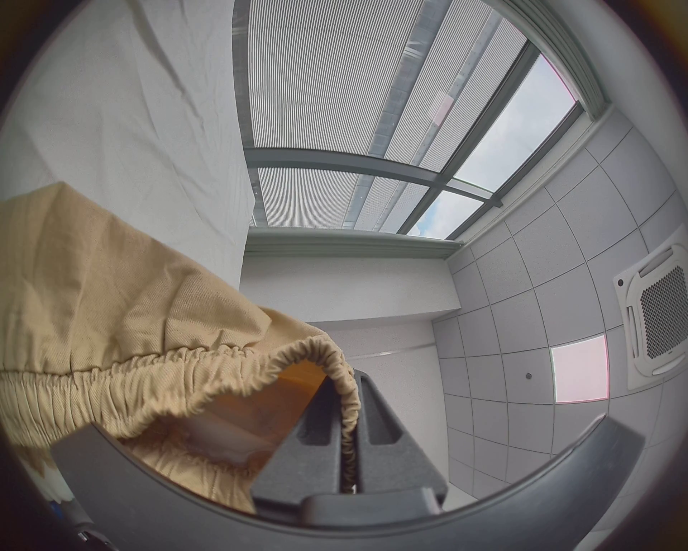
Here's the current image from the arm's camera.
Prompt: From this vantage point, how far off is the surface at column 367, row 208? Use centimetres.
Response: Approx. 172.5 centimetres.

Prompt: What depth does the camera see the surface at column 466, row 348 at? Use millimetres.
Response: Approx. 2231 millimetres.

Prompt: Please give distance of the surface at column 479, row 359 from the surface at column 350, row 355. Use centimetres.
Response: Approx. 177.7 centimetres.

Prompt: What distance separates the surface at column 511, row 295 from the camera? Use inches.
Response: Approx. 64.0 inches.

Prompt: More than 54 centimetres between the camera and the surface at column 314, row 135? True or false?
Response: True.

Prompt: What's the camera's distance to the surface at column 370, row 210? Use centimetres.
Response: Approx. 175.0 centimetres.

